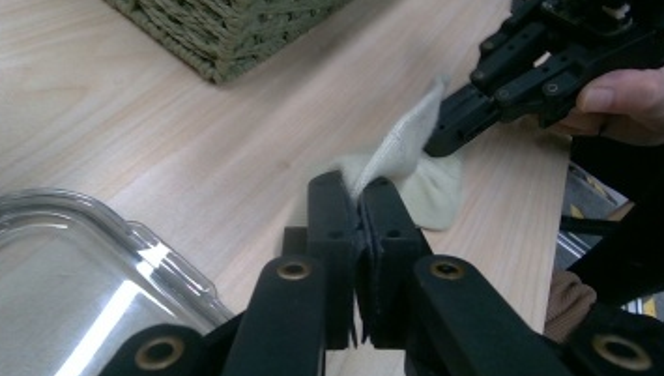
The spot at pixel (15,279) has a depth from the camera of twelve centimetres.
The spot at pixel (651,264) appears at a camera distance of thirty-nine centimetres.
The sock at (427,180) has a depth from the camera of twenty-two centimetres.
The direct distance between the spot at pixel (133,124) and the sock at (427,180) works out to fifteen centimetres.
